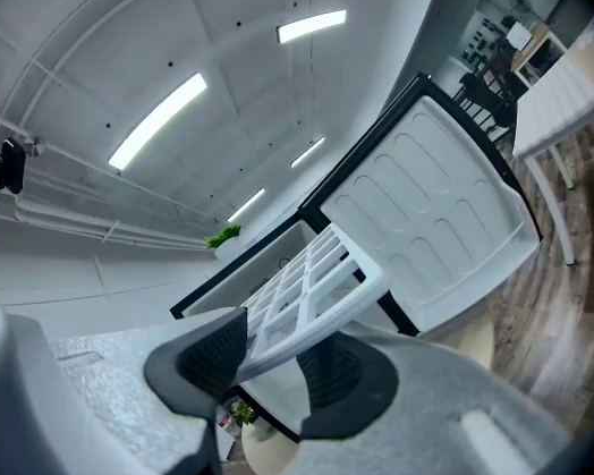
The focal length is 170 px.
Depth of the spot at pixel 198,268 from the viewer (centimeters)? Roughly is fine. The camera is 427 cm from the spot at pixel 198,268.
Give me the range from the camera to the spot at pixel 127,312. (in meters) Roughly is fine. 1.54 m, roughly.
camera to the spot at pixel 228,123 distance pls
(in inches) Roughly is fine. Roughly 110 in from the viewpoint.
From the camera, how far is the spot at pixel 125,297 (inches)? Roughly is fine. I'd say 65 in.
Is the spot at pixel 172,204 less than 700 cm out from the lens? Yes
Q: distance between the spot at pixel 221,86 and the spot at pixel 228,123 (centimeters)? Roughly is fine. approx 83 cm
